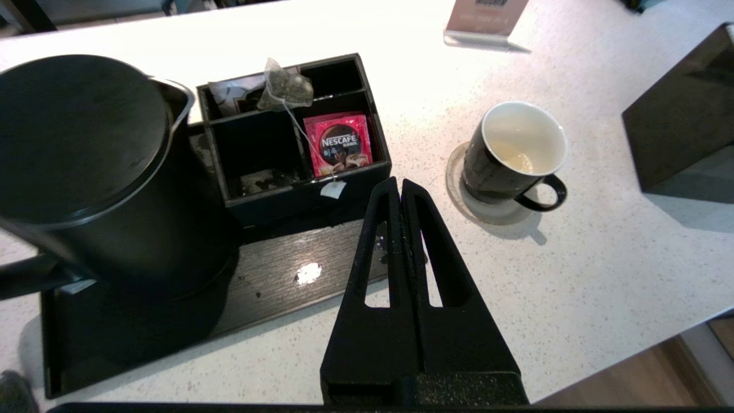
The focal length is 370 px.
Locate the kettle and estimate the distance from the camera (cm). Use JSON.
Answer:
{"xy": [97, 172], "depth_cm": 21.4}

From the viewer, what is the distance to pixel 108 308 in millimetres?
351

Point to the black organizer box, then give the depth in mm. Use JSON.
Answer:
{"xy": [298, 189], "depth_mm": 348}

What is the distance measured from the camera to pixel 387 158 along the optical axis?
35.8cm

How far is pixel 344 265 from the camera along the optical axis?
1.290 ft

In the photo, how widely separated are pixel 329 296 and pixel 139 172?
0.219 m

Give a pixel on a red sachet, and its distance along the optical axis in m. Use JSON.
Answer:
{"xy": [338, 144], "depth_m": 0.380}

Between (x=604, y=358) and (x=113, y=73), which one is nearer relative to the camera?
(x=113, y=73)

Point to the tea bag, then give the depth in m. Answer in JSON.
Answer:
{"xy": [287, 89], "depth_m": 0.342}

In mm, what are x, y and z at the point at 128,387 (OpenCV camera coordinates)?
(-217, 159, 335)

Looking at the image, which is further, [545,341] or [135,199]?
[545,341]

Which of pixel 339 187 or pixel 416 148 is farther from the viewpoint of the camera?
pixel 416 148

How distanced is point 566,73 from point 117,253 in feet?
1.921

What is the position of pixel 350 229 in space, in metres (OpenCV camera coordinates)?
(-0.019, 0.018, 0.407)

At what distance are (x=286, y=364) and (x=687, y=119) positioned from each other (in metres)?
0.501

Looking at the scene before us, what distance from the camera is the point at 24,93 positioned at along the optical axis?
0.223 meters

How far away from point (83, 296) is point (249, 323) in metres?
0.159

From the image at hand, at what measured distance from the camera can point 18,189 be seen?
0.667ft

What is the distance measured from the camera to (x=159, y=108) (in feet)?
0.769

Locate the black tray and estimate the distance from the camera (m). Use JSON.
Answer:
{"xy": [275, 287], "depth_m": 0.378}

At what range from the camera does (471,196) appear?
446mm

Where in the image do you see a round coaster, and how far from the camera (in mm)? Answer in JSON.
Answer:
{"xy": [488, 209], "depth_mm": 444}

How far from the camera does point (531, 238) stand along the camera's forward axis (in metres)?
0.435
